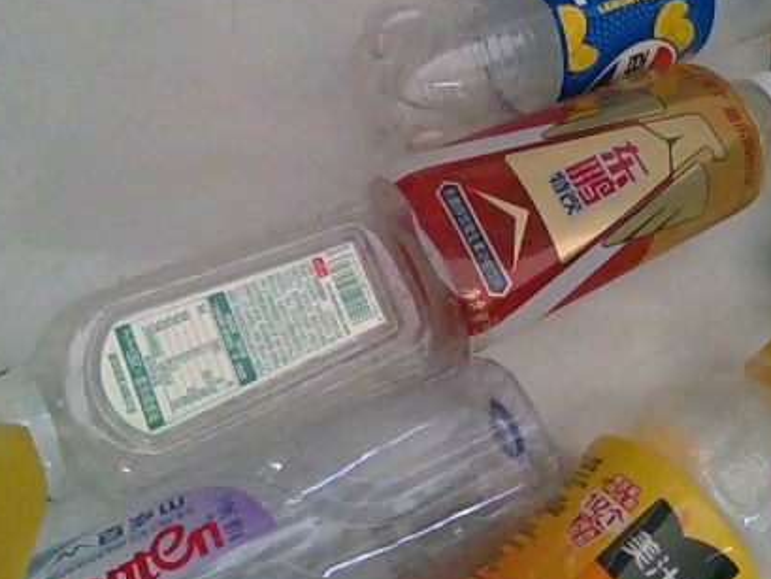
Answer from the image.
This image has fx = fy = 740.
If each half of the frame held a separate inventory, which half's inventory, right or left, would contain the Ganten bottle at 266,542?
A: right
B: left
B
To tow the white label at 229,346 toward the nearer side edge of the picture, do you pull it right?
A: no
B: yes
A
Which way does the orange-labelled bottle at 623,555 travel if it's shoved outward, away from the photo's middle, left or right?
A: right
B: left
A
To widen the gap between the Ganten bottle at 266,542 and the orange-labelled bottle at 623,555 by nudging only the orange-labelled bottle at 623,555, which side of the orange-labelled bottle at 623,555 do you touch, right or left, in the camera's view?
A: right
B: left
B
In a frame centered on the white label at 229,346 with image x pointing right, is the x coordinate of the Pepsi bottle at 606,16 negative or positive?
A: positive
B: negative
A
